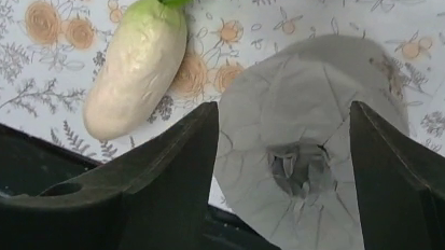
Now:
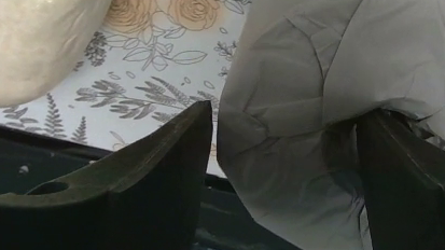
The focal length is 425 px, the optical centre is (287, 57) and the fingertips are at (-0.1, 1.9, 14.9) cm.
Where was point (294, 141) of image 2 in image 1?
[249, 154]
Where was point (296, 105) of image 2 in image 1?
[246, 129]
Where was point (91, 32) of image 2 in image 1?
[161, 92]
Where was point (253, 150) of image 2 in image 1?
[225, 157]
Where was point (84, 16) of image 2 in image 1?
[157, 79]
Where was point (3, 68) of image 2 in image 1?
[106, 109]
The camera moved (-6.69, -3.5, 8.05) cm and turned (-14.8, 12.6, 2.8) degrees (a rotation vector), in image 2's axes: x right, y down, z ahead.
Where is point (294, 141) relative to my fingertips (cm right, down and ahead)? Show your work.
Same point in image 1: (249, 154)
Lens distortion: small
Corrected for the turn = (249, 154) rotated by (14.8, -12.6, -2.8) degrees = (155, 48)
Shift in x = 155 − 294 = -139 px
Pixels from centre = 155 − 287 = -132 px
Depth = (focal length × move right − pixels from centre × move ahead) ÷ shift = (425 × (-6.69) − (-132) × 8.05) ÷ (-139) = (-2843.25 − (-1062.6)) ÷ (-139) = -1780.65 ÷ (-139) = 12.8 cm
Right of the camera = (x − centre x) × depth ÷ focal length = (294 − 287) × 12.8 ÷ 425 = 0.2 cm
Down from the camera = (y − centre y) × depth ÷ focal length = (141 − 57) × 12.8 ÷ 425 = 2.5 cm
Offset = (right, down, depth) − fingertips = (0.2, 2.5, 12.8) − (-0.1, 1.9, 14.9) = (0.3, 0.6, -2.1) cm
Between the fingers? maybe
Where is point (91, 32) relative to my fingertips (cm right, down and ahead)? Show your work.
Same point in image 1: (161, 92)
Lens distortion: small
Corrected for the turn = (161, 92) rotated by (14.8, -12.6, -2.8) degrees = (47, -12)
Shift in x = 47 − 91 = -44 px
Pixels from centre = 47 − 287 = -240 px
Depth = (focal length × move right − pixels from centre × move ahead) ÷ shift = (425 × (-6.69) − (-240) × 8.05) ÷ (-44) = (-2843.25 − (-1932)) ÷ (-44) = -911.25 ÷ (-44) = 20.7 cm
Right of the camera = (x − centre x) × depth ÷ focal length = (91 − 287) × 20.7 ÷ 425 = -9.5 cm
Down from the camera = (y − centre y) × depth ÷ focal length = (32 − 57) × 20.7 ÷ 425 = -1.2 cm
Offset = (right, down, depth) − fingertips = (-9.5, -1.2, 20.7) − (-0.1, 1.9, 14.9) = (-9.4, -3.1, 5.8) cm
Between the fingers? no
